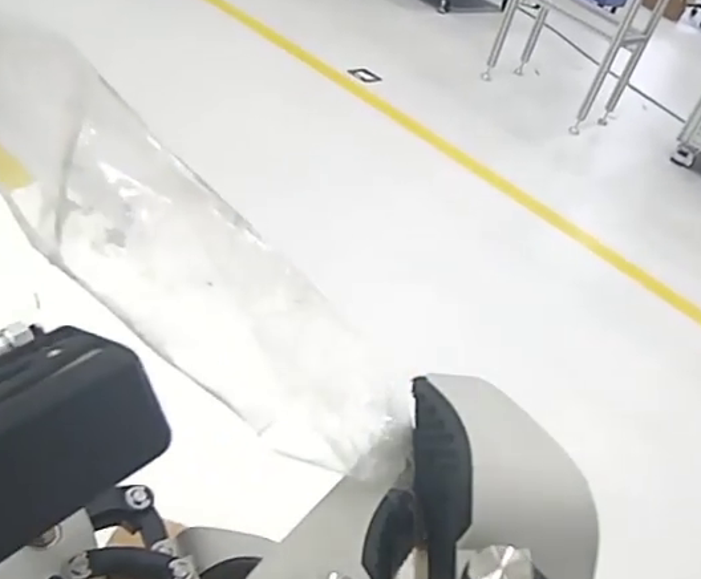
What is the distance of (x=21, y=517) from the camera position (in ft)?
0.474

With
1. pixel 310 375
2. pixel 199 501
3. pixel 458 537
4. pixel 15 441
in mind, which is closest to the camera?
pixel 458 537

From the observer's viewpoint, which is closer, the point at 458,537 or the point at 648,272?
the point at 458,537

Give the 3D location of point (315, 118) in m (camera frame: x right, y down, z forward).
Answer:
(-0.136, -0.570, 2.418)

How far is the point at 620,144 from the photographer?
3070mm

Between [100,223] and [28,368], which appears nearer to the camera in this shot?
[100,223]

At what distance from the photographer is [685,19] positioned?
552.4cm

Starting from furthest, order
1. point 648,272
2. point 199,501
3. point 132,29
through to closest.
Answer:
point 132,29 > point 648,272 > point 199,501

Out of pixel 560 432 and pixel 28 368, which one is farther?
pixel 560 432

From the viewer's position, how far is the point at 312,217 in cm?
193.4

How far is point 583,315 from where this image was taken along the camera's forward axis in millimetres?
1880

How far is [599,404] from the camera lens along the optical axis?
1581 millimetres

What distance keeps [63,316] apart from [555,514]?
570mm

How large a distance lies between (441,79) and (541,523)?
311.8 centimetres

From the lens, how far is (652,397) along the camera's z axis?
5.412ft

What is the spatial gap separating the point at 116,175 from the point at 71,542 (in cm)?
15.4

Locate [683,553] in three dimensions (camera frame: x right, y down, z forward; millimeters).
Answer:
(724, 575, 1248)

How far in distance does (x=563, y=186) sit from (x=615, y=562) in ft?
5.461

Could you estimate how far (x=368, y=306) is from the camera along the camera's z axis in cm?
168.2

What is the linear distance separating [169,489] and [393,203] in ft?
5.590

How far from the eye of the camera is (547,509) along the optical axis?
93 millimetres

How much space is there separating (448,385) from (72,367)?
91 mm

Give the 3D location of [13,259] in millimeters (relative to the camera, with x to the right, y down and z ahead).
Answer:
(-312, -22, 637)
